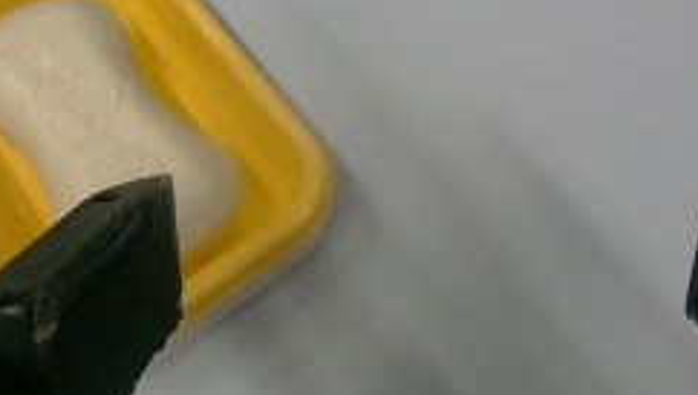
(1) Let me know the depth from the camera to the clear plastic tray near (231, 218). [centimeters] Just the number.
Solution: not in frame
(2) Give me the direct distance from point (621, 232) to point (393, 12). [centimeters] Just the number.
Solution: 11.7
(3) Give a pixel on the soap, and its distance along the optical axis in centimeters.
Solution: (85, 119), 16.9 centimeters
